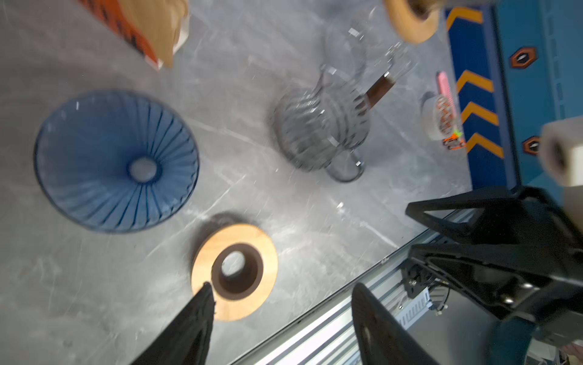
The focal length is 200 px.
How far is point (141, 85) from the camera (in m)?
0.220
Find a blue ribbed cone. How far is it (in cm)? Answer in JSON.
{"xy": [116, 152], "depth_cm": 17.6}
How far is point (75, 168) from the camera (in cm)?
14.4
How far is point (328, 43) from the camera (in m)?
0.344
